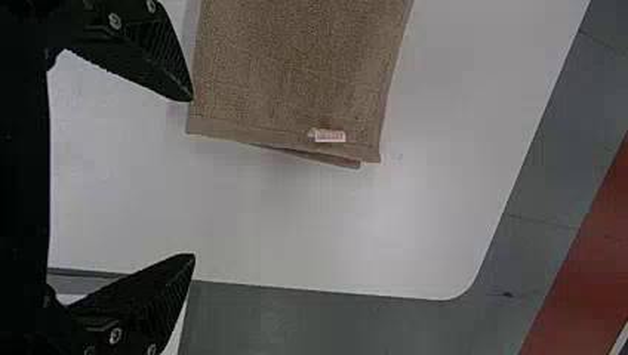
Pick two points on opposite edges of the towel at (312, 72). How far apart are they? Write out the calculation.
Real size ≈ 16.7 cm
Opposite edges: (195, 53), (389, 85)
Apparent size = √((389 - 195)² + (85 - 53)²) = 197 px
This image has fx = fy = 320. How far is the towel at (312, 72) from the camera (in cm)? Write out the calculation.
Depth = focal length × real size / apparent size = 320 × 16.7 / 197 = 27.1 cm
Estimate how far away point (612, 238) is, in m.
1.78
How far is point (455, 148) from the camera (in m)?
0.34
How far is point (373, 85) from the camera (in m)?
0.29
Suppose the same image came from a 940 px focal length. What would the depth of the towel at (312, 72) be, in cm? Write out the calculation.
Depth = focal length × real size / apparent size = 940 × 16.7 / 197 = 79.7 cm
